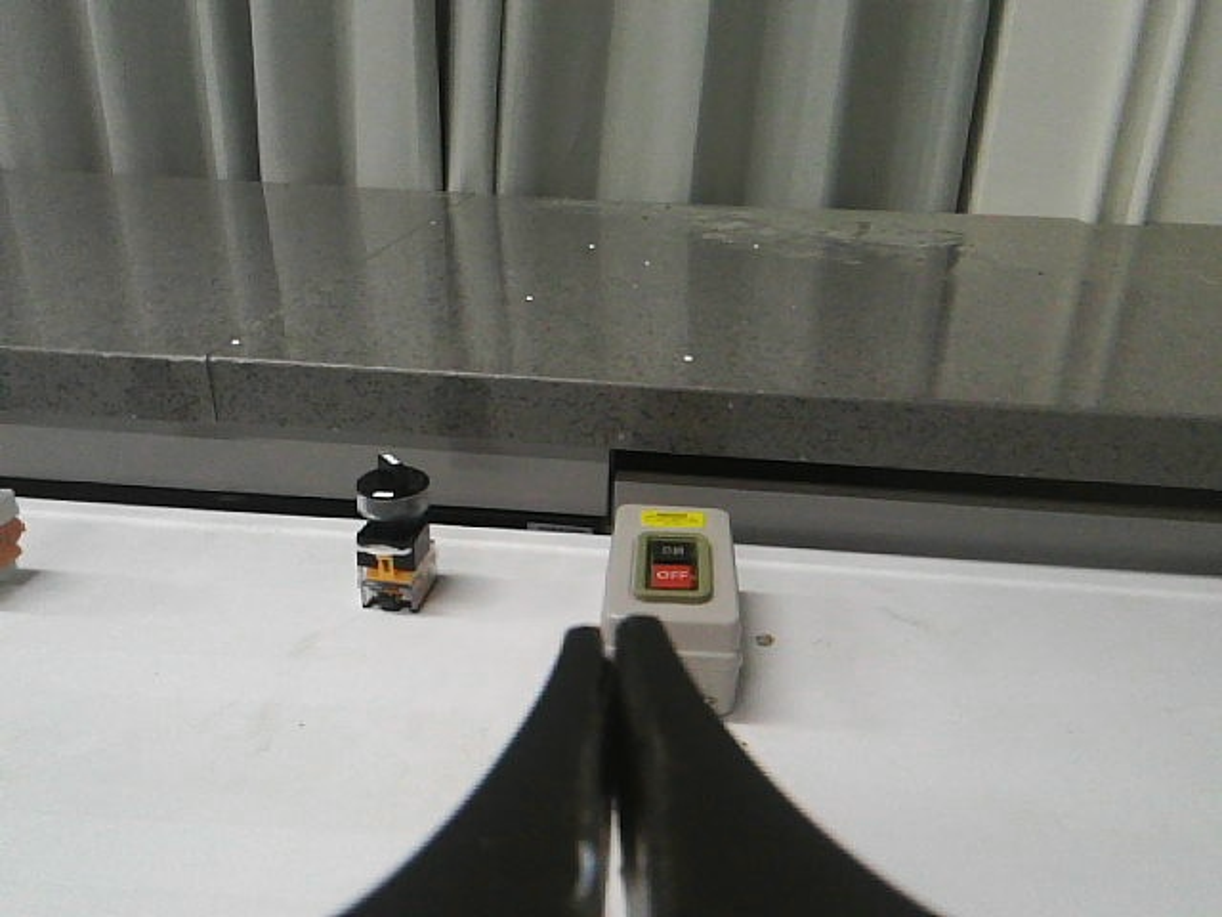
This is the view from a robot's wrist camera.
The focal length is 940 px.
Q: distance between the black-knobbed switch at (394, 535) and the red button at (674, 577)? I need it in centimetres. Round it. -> 14 cm
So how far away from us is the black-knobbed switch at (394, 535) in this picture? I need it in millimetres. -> 445 mm
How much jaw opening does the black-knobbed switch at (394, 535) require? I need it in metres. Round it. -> 0.03 m
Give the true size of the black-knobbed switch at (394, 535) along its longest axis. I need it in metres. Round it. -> 0.08 m
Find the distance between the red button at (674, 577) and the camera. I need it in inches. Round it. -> 16 in
